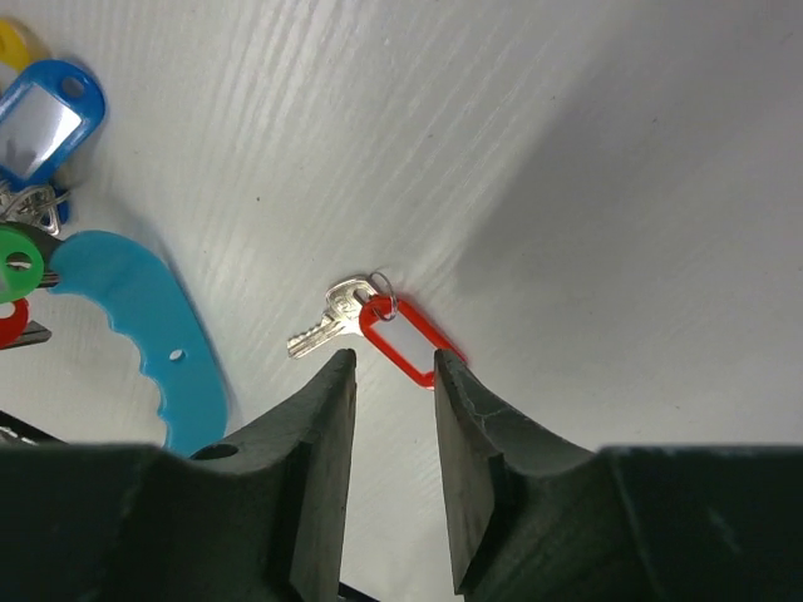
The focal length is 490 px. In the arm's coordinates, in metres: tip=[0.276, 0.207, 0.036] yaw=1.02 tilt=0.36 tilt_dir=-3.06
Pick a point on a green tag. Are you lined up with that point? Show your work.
Green tag: pixel (20, 257)
Spot straight below the gripper: (412, 309)
Offset right in the picture ≈ -0.116 m
Offset up in the picture ≈ 0.025 m
Picture right, in the arm's axes = (cos(yaw), sin(yaw)) = (cos(1.02), sin(1.02)) = (0.523, 0.852)
Picture up, in the arm's axes = (-sin(yaw), cos(yaw)) = (-0.852, 0.523)
Move = offset right * picture right + offset up * picture up = -0.116 * (0.523, 0.852) + 0.025 * (-0.852, 0.523) = (-0.082, -0.086) m
New position = tip + move = (0.276, 0.207) + (-0.082, -0.086) = (0.194, 0.121) m
Length of the move = sqrt((-0.082)^2 + (-0.086)^2) = 0.119 m
Lined up (within 0.02 m)? 0.119 >= 0.02, so no
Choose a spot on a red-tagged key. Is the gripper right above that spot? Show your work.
Red-tagged key: pixel (408, 337)
Spot straight below the gripper: (412, 309)
Offset right in the picture ≈ -0.001 m
Offset up in the picture ≈ -0.014 m
Picture right, in the arm's axes = (cos(yaw), sin(yaw)) = (cos(1.02), sin(1.02)) = (0.523, 0.852)
Picture up, in the arm's axes = (-sin(yaw), cos(yaw)) = (-0.852, 0.523)
Move = offset right * picture right + offset up * picture up = -0.001 * (0.523, 0.852) + (-0.014) * (-0.852, 0.523) = (0.011, -0.008) m
New position = tip + move = (0.276, 0.207) + (0.011, -0.008) = (0.287, 0.199) m
Length of the move = sqrt(0.011^2 + (-0.008)^2) = 0.014 m
Lined up (within 0.02 m)? 0.014 < 0.02, so yes
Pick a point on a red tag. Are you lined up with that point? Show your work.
Red tag: pixel (13, 326)
Spot straight below the gripper: (412, 309)
Offset right in the picture ≈ -0.119 m
Offset up in the picture ≈ 0.005 m (measured parallel to the ground, though from here the point appears below the landing spot)
Picture right, in the arm's axes = (cos(yaw), sin(yaw)) = (cos(1.02), sin(1.02)) = (0.523, 0.852)
Picture up, in the arm's axes = (-sin(yaw), cos(yaw)) = (-0.852, 0.523)
Move = offset right * picture right + offset up * picture up = -0.119 * (0.523, 0.852) + 0.005 * (-0.852, 0.523) = (-0.066, -0.099) m
New position = tip + move = (0.276, 0.207) + (-0.066, -0.099) = (0.210, 0.108) m
Length of the move = sqrt((-0.066)^2 + (-0.099)^2) = 0.119 m
Lined up (within 0.02 m)? 0.119 >= 0.02, so no
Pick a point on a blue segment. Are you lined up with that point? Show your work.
Blue segment: pixel (107, 269)
Spot straight below the gripper: (412, 309)
Offset right in the picture ≈ -0.102 m
Offset up in the picture ≈ 0.014 m
Picture right, in the arm's axes = (cos(yaw), sin(yaw)) = (cos(1.02), sin(1.02)) = (0.523, 0.852)
Picture up, in the arm's axes = (-sin(yaw), cos(yaw)) = (-0.852, 0.523)
Move = offset right * picture right + offset up * picture up = -0.102 * (0.523, 0.852) + 0.014 * (-0.852, 0.523) = (-0.065, -0.080) m
New position = tip + move = (0.276, 0.207) + (-0.065, -0.080) = (0.211, 0.127) m
Length of the move = sqrt((-0.065)^2 + (-0.080)^2) = 0.103 m
Lined up (within 0.02 m)? 0.103 >= 0.02, so no
